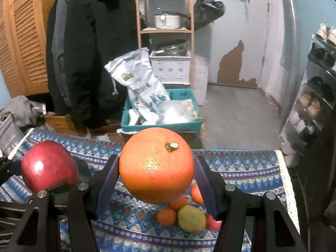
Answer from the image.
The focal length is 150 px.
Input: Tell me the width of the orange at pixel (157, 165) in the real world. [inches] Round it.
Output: 2 in
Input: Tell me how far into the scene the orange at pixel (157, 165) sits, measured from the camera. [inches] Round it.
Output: 4 in
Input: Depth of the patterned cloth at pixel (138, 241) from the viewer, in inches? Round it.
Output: 10 in
